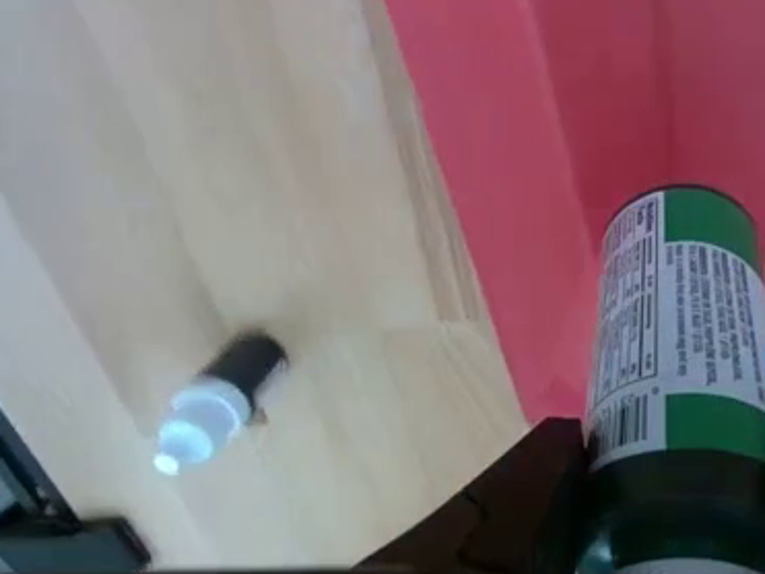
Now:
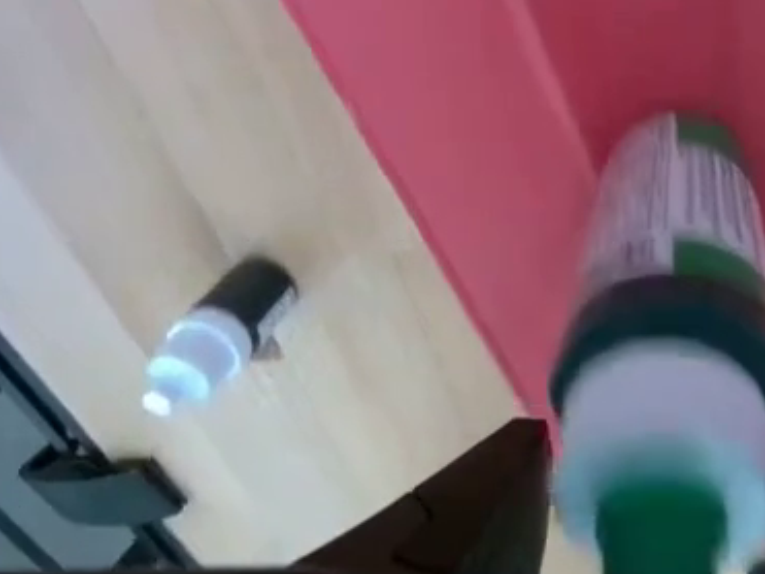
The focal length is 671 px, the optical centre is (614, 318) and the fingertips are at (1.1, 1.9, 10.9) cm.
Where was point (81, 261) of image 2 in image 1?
[83, 328]
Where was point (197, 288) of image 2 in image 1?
[198, 359]
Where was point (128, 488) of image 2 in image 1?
[96, 546]
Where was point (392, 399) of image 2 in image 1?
[367, 462]
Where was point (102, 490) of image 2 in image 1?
[66, 548]
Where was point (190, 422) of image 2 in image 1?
[169, 483]
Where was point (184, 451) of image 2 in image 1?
[155, 511]
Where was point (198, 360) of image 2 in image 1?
[205, 424]
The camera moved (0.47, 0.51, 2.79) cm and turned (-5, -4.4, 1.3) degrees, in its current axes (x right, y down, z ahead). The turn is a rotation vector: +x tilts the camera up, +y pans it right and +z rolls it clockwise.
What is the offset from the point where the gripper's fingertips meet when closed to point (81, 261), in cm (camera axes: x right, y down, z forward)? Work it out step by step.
In image 1: (83, 328)
Lens distortion: small
Without the rotation = (83, 328) rotated by (5, 4.4, -1.3) degrees = (161, 281)
Shift in x = 161 − 81 = 80 px
Pixels from centre = 161 − 614 = -453 px
Depth = (focal length × move right − pixels from centre × move ahead) / shift = (671 × 0.47 − (-453) × 2.79) / 80 = (315.37 − (-1263.87)) / 80 = 1579.24 / 80 = 19.7 cm
Right of the camera ≈ -15.9 cm
Down from the camera ≈ -1.7 cm
Offset = (right, down, depth) − fingertips = (-15.9, -1.7, 19.7) − (1.1, 1.9, 10.9) = (-17.0, -3.6, 8.8) cm
Between the fingers? no
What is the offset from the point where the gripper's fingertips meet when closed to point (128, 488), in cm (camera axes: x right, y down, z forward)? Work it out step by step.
In image 1: (96, 546)
Lens distortion: small
Without the rotation = (96, 546) rotated by (5, 4.4, -1.3) degrees = (189, 483)
Shift in x = 189 − 128 = 61 px
Pixels from centre = 189 − 614 = -425 px
Depth = (focal length × move right − pixels from centre × move ahead) / shift = (671 × 0.47 − (-425) × 2.79) / 61 = (315.37 − (-1185.75)) / 61 = 1501.12 / 61 = 24.6 cm
Right of the camera ≈ -18.1 cm
Down from the camera ≈ 6.3 cm
Offset = (right, down, depth) − fingertips = (-18.1, 6.3, 24.6) − (1.1, 1.9, 10.9) = (-19.2, 4.4, 13.7) cm
Between the fingers? no
